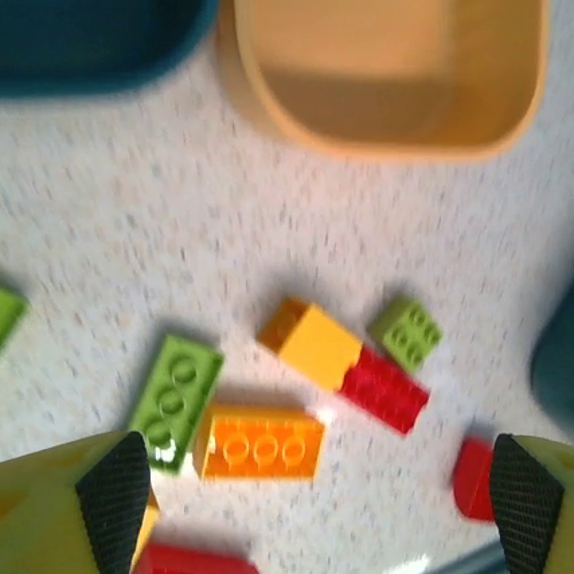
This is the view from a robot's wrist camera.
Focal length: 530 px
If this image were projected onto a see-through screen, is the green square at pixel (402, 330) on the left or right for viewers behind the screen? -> left
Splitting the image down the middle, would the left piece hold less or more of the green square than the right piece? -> less
